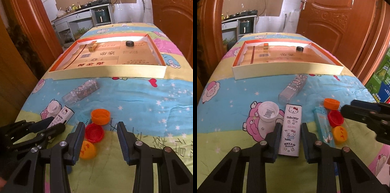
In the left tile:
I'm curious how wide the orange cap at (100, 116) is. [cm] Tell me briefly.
The width of the orange cap at (100, 116) is 3.0 cm.
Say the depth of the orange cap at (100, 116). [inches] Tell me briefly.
Relative to the camera, the orange cap at (100, 116) sits at a depth of 6.1 in.
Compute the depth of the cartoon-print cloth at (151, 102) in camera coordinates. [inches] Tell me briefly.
Looking through the camera, the cartoon-print cloth at (151, 102) is about 6.3 in away.
